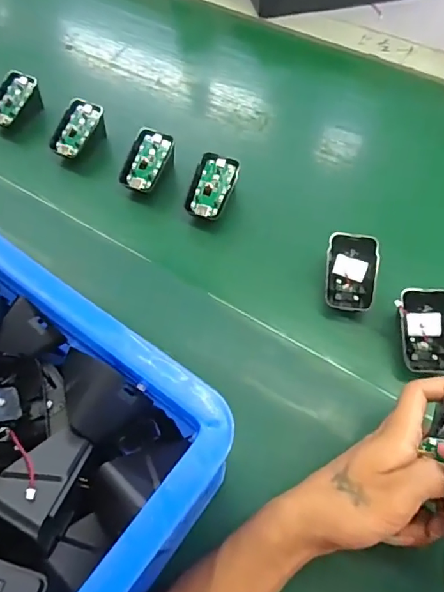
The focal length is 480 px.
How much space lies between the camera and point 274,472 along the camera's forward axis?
41.0 cm

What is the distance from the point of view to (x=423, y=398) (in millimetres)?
324

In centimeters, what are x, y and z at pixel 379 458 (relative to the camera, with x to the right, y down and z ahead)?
(9.8, 10.1, 30.2)

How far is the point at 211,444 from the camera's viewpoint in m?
0.255

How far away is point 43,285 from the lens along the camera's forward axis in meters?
0.308

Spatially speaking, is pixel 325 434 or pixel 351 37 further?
pixel 351 37

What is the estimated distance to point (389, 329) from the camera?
17.84 inches

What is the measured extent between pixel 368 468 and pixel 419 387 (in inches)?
2.65

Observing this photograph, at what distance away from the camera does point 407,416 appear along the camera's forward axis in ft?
1.034

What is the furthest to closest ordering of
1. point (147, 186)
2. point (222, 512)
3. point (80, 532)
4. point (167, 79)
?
point (167, 79) > point (147, 186) > point (222, 512) > point (80, 532)

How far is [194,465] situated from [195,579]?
101 mm

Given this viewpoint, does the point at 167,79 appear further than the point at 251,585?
Yes

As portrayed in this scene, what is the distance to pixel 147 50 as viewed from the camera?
0.651 meters

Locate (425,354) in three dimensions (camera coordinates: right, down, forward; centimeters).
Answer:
(17.4, 4.9, 41.4)

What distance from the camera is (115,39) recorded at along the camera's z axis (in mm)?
666

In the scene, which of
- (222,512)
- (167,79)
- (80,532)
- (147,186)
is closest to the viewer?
(80,532)

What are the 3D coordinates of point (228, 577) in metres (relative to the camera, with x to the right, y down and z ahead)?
(0.004, 0.170, 0.297)

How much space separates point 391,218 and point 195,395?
1.366ft

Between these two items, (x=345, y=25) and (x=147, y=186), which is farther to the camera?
(x=345, y=25)

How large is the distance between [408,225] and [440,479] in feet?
1.197

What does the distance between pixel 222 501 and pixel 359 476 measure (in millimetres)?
147

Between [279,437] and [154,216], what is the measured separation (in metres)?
0.266

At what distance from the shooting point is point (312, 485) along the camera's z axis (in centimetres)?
31.0
